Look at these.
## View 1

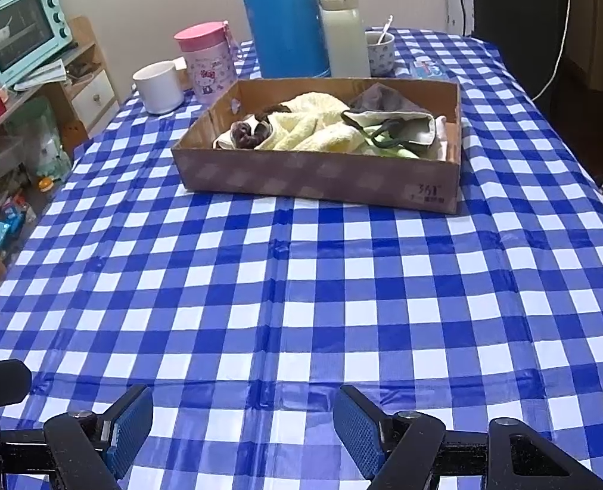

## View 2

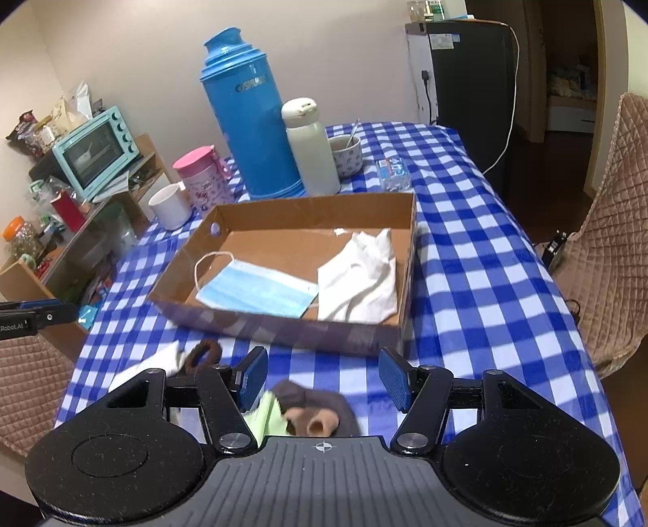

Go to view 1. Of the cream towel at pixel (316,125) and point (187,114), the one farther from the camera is point (187,114).
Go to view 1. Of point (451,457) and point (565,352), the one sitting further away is point (565,352).
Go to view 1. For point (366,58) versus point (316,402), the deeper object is point (366,58).
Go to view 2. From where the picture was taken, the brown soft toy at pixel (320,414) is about 23.7 cm away.
